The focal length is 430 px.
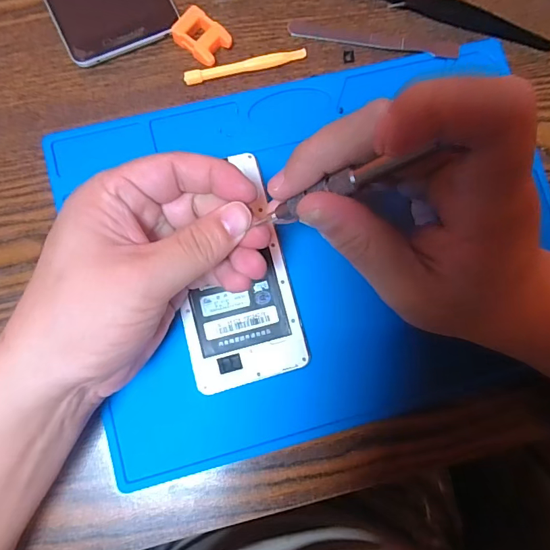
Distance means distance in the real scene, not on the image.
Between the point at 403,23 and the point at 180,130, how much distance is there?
17.8cm

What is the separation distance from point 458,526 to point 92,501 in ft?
1.406

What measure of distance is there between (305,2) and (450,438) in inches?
12.37

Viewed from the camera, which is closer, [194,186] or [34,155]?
[194,186]

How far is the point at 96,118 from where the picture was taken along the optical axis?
0.283 metres

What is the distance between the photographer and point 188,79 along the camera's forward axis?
286 mm

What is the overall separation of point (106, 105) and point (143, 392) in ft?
0.618

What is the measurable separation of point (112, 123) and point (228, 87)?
8.1cm

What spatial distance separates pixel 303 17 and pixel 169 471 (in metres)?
0.315

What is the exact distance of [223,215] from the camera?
0.200 metres

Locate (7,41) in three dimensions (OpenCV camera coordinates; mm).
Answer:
(-180, -156, 287)

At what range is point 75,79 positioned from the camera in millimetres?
285

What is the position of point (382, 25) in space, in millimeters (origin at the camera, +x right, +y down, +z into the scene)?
(77, -179, 306)

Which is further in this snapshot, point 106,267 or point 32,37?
point 32,37

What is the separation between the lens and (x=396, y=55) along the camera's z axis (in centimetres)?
30.2

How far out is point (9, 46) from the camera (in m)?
0.286

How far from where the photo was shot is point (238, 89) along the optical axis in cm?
29.4

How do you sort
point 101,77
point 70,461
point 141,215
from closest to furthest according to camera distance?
point 141,215
point 70,461
point 101,77

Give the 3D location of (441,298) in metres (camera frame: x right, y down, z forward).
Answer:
(0.066, 0.009, 0.169)

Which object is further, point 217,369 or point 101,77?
point 101,77

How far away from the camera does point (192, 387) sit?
26.3cm

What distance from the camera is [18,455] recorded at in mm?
193

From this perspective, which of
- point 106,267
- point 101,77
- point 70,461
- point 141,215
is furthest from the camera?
point 101,77
